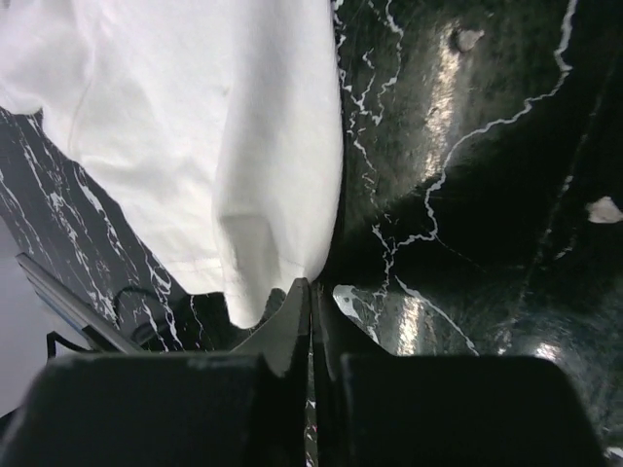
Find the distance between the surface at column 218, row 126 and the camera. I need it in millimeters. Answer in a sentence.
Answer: I'd say 143mm.
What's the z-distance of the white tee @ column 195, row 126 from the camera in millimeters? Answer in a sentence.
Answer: I'd say 151mm.
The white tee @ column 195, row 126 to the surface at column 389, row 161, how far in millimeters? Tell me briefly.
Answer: Just about 83mm.
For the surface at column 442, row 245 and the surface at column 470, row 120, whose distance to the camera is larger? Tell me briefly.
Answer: The surface at column 442, row 245.
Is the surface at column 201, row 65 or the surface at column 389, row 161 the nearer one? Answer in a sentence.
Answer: I'd say the surface at column 389, row 161.
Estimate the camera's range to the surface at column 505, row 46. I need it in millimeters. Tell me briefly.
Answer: Around 80mm.
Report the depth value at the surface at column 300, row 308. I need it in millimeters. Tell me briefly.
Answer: 109mm from the camera.
